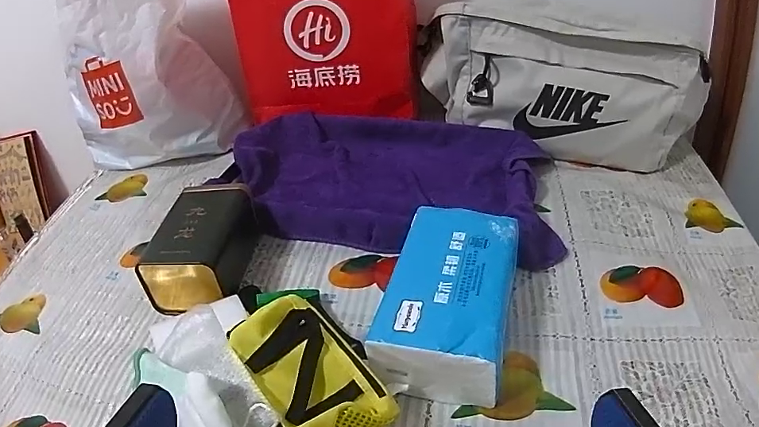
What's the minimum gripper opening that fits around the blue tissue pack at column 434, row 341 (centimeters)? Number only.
8.6
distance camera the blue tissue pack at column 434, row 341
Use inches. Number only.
12.2
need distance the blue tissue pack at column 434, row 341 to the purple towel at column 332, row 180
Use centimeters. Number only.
31.1
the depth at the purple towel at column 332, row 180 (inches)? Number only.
22.5
